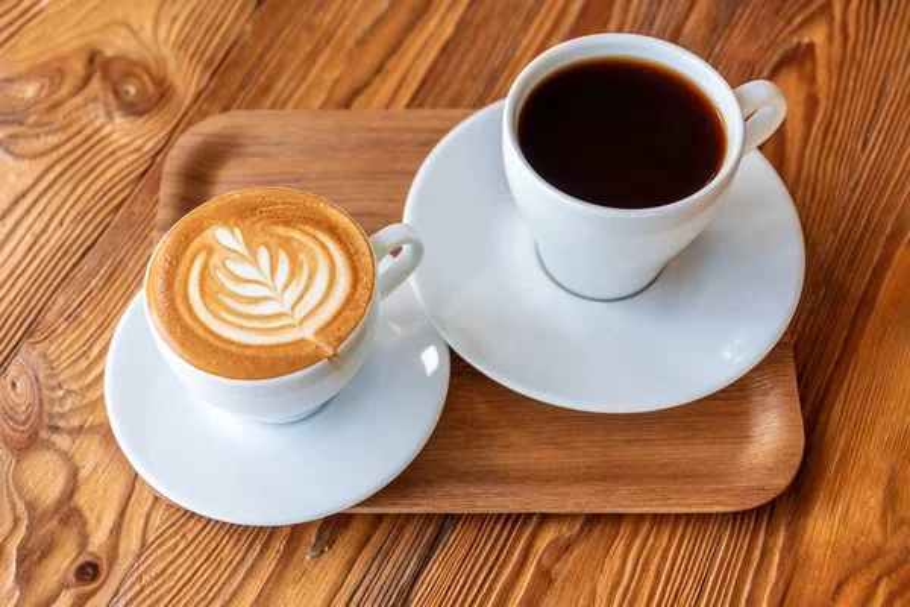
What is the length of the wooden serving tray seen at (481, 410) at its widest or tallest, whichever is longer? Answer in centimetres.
In real life, the wooden serving tray seen at (481, 410) is about 26.4 centimetres long.

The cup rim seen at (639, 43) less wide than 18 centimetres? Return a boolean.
True

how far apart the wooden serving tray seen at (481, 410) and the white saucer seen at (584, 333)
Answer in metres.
Between the wooden serving tray seen at (481, 410) and the white saucer seen at (584, 333), the distance is 0.052 metres.

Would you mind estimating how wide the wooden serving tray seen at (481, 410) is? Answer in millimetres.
The true width of the wooden serving tray seen at (481, 410) is 163 millimetres.

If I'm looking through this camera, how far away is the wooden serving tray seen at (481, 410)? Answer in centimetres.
In this image, the depth of the wooden serving tray seen at (481, 410) is roughly 59.8 centimetres.

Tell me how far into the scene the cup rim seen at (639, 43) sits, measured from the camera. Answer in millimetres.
In this image, the depth of the cup rim seen at (639, 43) is roughly 582 millimetres.

